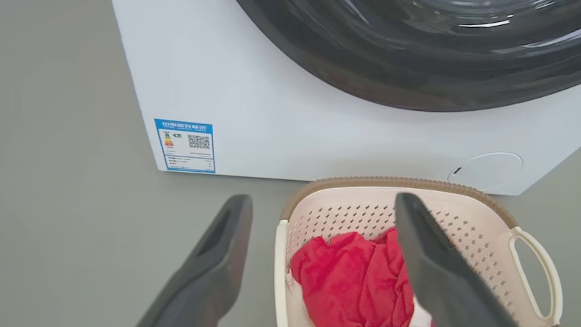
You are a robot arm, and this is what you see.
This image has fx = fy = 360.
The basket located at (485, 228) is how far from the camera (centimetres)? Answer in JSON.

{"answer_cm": 46}

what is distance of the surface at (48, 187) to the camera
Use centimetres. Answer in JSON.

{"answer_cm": 54}

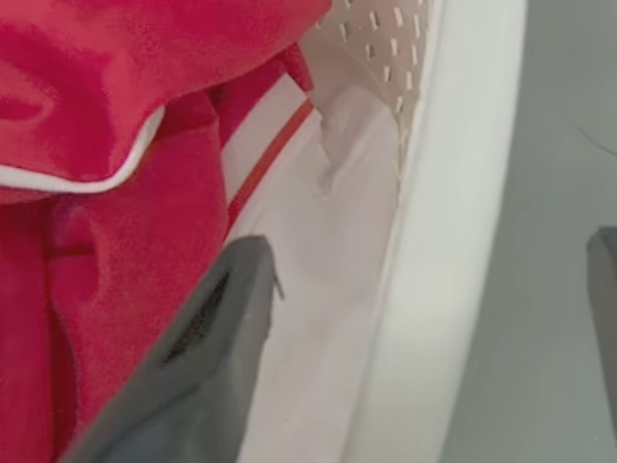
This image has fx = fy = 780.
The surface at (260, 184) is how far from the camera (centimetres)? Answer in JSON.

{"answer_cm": 20}

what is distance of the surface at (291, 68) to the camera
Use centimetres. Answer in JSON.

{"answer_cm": 21}

